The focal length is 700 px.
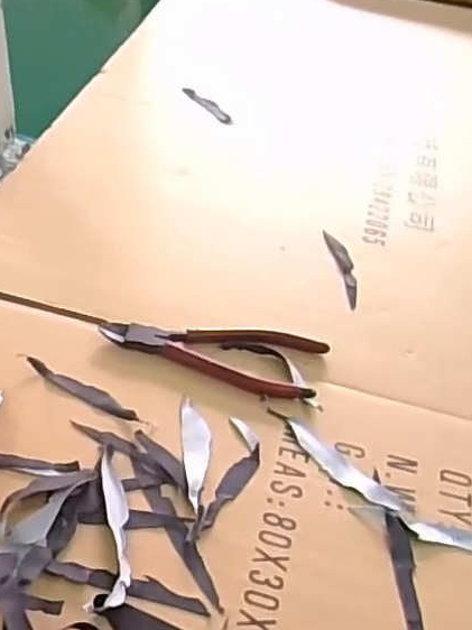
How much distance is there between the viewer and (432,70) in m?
0.954

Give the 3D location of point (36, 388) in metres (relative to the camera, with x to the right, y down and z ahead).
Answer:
(-0.133, 0.049, 0.455)

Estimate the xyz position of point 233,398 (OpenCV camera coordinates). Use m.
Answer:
(-0.002, 0.057, 0.474)

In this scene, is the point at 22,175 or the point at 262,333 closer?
the point at 262,333

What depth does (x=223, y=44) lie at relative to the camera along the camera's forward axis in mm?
953

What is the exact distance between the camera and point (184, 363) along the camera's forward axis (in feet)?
1.603

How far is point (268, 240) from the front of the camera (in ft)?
2.029

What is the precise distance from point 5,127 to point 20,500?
410 mm

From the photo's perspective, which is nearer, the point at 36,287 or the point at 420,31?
the point at 36,287

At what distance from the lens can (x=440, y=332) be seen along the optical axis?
555 mm

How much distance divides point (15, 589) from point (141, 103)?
56.8 cm

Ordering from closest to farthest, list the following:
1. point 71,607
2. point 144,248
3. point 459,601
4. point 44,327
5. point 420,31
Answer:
point 71,607 < point 459,601 < point 44,327 < point 144,248 < point 420,31

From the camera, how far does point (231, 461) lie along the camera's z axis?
433mm

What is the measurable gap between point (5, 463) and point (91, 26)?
1.123 metres

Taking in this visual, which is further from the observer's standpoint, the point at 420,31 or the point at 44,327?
the point at 420,31

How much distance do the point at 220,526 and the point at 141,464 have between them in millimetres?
62

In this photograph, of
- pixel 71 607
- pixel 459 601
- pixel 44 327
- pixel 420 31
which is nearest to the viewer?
pixel 71 607

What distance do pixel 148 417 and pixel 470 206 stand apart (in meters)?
0.398

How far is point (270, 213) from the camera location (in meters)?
0.650

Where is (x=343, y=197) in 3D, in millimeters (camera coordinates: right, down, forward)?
(100, -108, 682)

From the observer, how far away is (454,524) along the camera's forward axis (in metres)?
0.425

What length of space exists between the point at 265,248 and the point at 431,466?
239mm

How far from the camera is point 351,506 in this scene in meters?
0.422
